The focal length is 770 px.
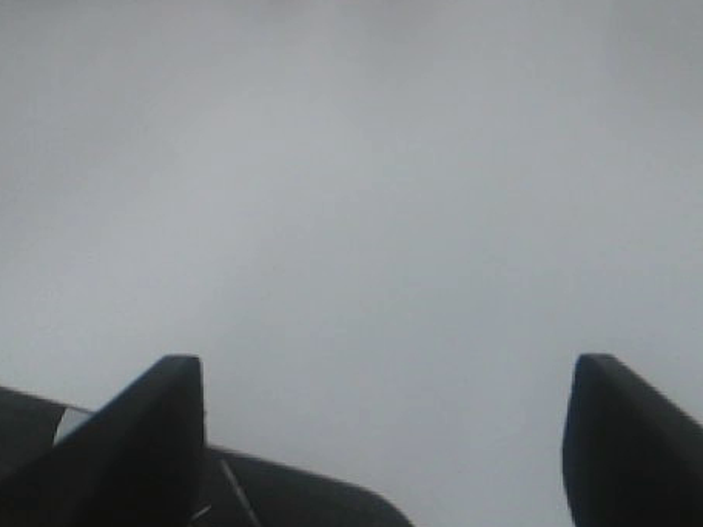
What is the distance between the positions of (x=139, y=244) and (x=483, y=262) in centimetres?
17.7

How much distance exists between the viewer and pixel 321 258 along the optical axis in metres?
0.375

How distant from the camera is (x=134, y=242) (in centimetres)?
40.3

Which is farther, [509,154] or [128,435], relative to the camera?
[509,154]

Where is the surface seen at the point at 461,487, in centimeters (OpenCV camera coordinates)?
(4.5, 9.1, 32.1)

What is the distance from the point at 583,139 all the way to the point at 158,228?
0.219 metres

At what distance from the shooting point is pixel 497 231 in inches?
14.13

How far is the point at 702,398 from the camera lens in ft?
1.020

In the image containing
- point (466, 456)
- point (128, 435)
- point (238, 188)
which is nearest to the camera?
point (128, 435)

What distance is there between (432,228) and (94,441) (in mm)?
286

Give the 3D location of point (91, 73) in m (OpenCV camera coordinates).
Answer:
(-0.154, -0.113, 0.460)

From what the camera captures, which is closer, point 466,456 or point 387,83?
point 466,456

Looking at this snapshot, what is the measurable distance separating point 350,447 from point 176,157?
7.26 inches

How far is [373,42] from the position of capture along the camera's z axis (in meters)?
0.422

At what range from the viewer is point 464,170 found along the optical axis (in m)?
0.376

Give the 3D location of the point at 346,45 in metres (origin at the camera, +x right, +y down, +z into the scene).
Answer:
(-0.003, -0.122, 0.425)

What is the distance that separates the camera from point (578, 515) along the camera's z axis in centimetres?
11.7

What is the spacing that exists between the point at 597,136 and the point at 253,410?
0.207 m

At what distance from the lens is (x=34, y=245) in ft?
1.375

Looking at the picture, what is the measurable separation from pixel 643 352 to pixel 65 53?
37.0 centimetres

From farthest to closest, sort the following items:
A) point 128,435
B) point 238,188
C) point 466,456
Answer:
1. point 238,188
2. point 466,456
3. point 128,435

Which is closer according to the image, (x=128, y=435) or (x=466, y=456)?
(x=128, y=435)

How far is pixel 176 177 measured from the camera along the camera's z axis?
414 mm
